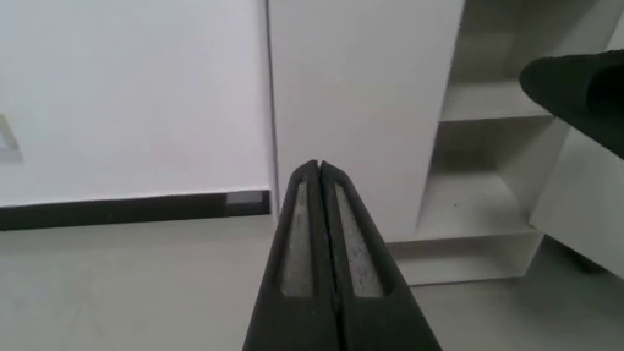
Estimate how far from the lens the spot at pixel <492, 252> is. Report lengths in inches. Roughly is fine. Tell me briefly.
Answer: Roughly 38 in from the viewpoint.
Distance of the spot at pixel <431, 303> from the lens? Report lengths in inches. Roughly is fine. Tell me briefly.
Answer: About 34 in from the camera.
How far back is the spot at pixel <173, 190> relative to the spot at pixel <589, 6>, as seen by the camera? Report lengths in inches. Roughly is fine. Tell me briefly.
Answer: Looks like 12 in.
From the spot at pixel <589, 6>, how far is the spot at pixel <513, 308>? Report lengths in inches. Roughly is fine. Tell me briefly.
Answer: Approximately 23 in.
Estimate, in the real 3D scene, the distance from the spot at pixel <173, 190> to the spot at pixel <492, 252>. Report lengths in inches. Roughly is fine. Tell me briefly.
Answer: It's about 31 in.
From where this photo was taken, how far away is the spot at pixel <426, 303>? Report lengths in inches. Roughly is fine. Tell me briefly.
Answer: About 34 in from the camera.
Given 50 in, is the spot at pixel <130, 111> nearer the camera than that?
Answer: Yes.
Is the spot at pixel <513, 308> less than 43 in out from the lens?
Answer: Yes.
